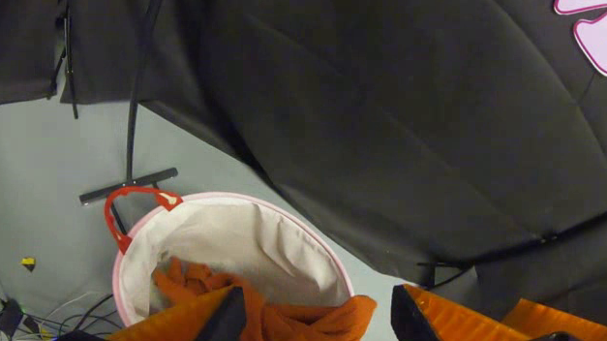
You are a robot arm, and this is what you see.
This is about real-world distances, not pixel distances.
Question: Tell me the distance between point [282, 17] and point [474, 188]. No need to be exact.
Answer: About 652 millimeters, straight-line.

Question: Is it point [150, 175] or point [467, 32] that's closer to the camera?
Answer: Closer: point [467, 32]

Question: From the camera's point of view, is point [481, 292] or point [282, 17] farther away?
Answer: Point [481, 292], I'd say.

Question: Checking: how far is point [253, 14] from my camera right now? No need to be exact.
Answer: Looks like 554 millimeters.

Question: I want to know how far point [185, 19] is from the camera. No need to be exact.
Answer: I'd say 622 millimeters.

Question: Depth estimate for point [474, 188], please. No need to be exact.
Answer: Its depth is about 714 millimeters.

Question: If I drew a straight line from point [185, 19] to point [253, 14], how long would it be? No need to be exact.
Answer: They're about 198 millimeters apart.

